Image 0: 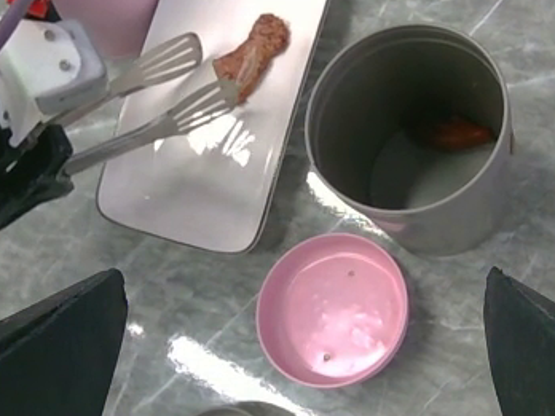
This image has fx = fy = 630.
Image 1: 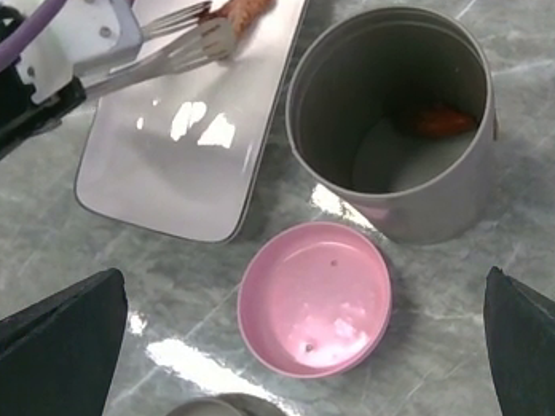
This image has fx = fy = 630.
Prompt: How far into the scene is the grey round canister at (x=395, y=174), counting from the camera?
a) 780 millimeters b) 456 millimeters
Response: b)

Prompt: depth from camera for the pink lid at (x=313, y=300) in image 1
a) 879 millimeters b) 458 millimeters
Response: b)

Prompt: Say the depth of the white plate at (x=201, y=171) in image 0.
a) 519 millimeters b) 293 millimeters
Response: a)

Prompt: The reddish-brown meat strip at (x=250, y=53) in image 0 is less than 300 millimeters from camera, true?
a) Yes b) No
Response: b)

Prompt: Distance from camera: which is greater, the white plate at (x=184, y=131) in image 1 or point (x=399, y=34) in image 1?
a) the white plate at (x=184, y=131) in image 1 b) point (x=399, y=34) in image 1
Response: a)

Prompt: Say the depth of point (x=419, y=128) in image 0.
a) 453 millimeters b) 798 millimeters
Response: a)

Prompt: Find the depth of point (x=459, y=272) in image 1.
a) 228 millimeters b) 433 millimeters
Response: b)

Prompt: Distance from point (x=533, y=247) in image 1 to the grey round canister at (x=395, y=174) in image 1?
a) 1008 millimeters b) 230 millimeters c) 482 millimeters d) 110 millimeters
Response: d)

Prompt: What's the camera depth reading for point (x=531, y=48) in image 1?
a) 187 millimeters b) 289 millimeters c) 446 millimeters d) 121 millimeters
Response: c)

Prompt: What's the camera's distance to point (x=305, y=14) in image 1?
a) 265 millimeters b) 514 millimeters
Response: b)

